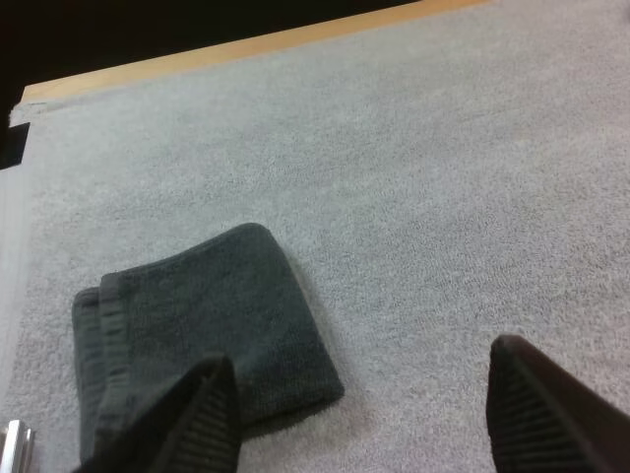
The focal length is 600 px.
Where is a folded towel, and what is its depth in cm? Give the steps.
Pixel: (197, 330)
Opposite edges: (76, 374), (308, 307)
Apparent size = √((308 − 76)² + (374 − 307)²) = 241 px
Actual size ≈ 14.5 cm
Distance = focal length × actual size / apparent size = 600 × 14.5 / 241 = 36.1 cm
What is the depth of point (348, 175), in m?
0.486
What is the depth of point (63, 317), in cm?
43.6
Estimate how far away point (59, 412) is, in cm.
38.3
